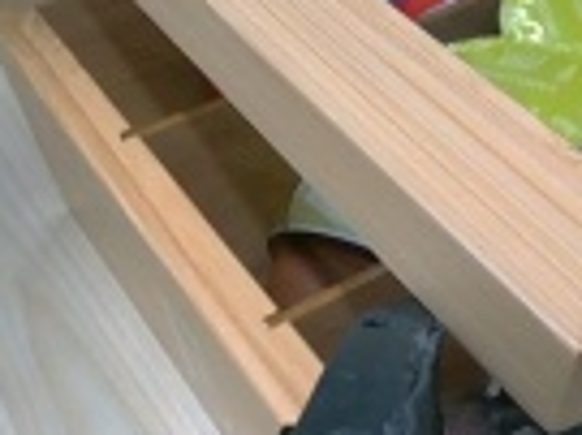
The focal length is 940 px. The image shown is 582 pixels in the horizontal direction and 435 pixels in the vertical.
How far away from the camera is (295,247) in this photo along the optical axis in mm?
225

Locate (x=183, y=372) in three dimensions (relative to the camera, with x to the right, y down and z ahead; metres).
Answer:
(-0.027, 0.042, 0.263)

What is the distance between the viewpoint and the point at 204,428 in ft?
0.841

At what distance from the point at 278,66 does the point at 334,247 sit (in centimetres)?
9.8

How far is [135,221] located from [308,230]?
0.040m

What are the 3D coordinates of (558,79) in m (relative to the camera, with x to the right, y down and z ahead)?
(0.061, -0.032, 0.210)

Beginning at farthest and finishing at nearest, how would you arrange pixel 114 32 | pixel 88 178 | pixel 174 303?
pixel 114 32 → pixel 88 178 → pixel 174 303

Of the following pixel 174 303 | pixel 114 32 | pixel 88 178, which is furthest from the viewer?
pixel 114 32

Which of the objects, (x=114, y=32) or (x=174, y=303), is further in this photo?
(x=114, y=32)

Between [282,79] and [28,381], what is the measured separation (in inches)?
7.13

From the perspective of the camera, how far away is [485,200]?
0.319ft

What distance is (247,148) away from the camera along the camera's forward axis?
24.1 cm

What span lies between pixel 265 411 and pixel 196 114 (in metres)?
0.086

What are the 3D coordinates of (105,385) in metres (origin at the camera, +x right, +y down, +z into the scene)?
(-0.049, 0.047, 0.274)

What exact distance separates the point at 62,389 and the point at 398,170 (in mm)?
194

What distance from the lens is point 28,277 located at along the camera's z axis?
0.310m

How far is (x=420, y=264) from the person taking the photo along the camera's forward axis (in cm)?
10.0

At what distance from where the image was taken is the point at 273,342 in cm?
17.6

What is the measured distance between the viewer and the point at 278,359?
17.2 centimetres

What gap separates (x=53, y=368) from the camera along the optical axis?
0.923 ft

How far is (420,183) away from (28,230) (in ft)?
0.805

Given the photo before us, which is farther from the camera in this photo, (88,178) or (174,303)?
(88,178)
